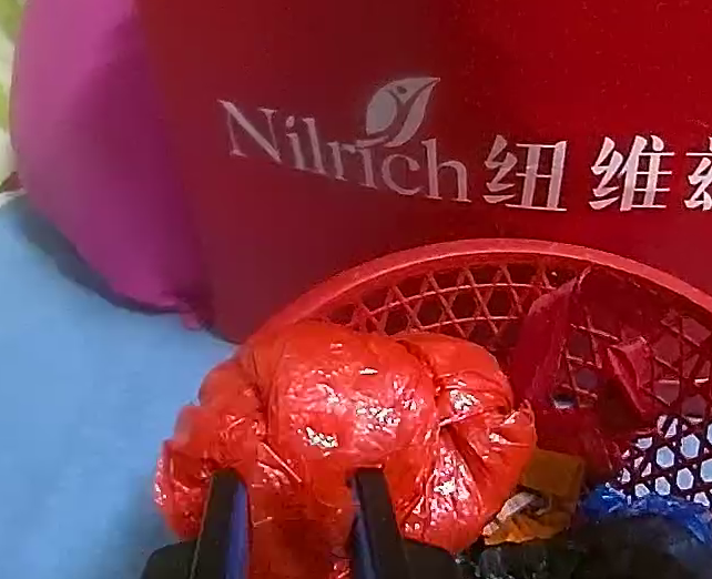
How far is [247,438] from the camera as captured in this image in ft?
0.392

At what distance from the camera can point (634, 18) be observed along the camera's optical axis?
222 mm

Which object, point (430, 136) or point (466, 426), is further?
point (430, 136)

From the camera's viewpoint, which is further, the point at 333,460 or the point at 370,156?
the point at 370,156

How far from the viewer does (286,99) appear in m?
0.295

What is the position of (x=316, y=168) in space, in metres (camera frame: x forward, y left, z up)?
(0.317, 0.018, 0.057)

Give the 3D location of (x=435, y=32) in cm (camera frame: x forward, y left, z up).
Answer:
(24.2, -3.1, 9.6)

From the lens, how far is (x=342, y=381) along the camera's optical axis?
0.130m

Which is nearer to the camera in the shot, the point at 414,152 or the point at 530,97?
the point at 530,97

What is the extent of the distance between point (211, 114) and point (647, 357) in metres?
0.235

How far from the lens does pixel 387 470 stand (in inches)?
4.93

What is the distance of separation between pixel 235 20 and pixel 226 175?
9.6 cm

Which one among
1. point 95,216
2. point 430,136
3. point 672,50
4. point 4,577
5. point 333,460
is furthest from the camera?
point 95,216

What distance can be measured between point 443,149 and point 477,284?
6.3cm

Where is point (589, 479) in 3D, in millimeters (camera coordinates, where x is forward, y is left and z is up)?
(257, -96, -76)

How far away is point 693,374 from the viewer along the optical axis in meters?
0.271

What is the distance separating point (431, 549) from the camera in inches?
3.73

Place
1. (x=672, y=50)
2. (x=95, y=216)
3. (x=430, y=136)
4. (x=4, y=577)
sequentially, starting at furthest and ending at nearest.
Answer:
1. (x=95, y=216)
2. (x=4, y=577)
3. (x=430, y=136)
4. (x=672, y=50)

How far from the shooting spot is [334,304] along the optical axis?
273mm

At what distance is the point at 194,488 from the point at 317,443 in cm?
2.5

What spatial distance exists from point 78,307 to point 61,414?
0.119m

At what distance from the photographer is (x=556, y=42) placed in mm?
233

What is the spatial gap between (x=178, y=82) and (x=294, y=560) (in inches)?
10.69
